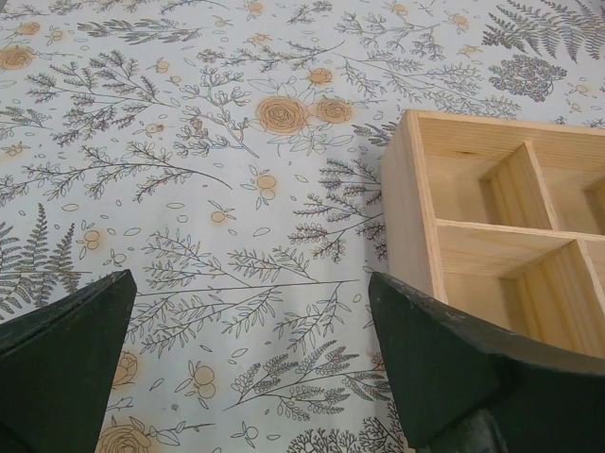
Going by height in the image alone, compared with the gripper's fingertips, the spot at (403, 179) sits higher.
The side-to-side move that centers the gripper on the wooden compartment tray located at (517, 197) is 17 cm to the right.
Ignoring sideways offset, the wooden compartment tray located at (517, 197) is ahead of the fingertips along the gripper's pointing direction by 10 cm.
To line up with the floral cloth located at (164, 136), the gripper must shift left.
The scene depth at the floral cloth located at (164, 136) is 29 cm.
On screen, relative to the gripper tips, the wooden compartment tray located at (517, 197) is higher.
